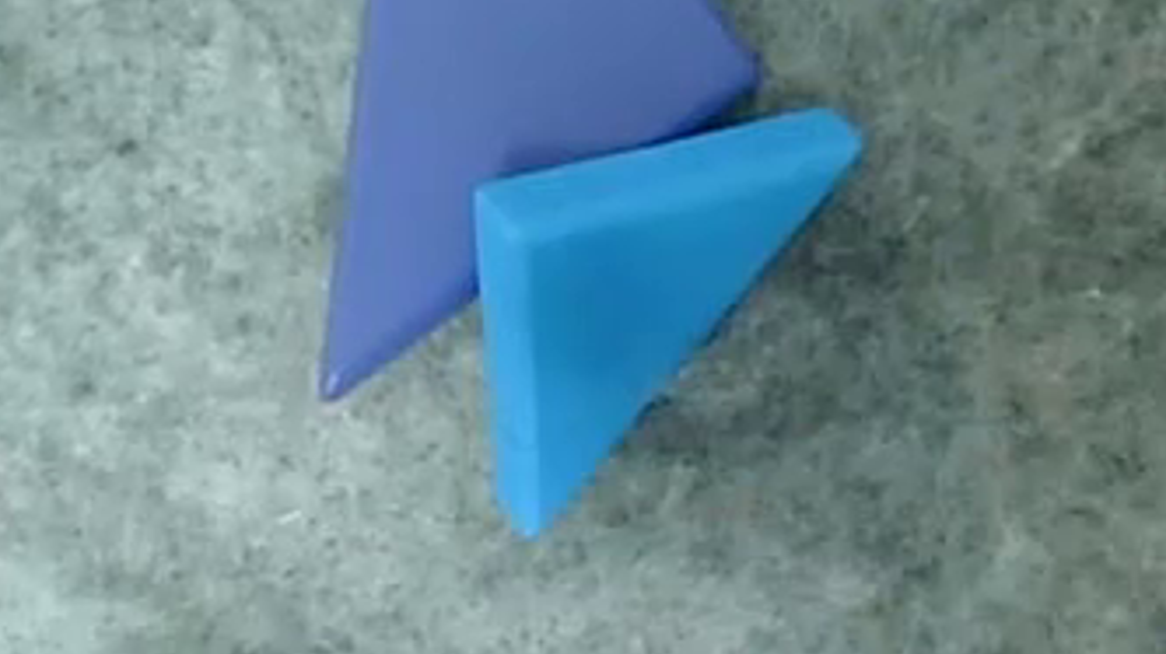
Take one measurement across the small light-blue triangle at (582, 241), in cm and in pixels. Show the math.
Physical size ≈ 2.3 cm
Endpoints: (509, 179), (701, 342)
Size in the image = √((701 - 509)² + (342 - 179)²) = 252 px
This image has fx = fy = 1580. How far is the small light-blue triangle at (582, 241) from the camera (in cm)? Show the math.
Depth = focal length × physical size / size in the image = 1580 × 2.3 / 252 = 14.4 cm
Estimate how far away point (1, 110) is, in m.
0.15
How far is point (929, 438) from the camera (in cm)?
15.4
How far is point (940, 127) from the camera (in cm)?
14.9
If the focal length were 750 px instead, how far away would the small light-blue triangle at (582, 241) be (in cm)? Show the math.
Depth = focal length × physical size / size in the image = 750 × 2.3 / 252 = 6.8 cm
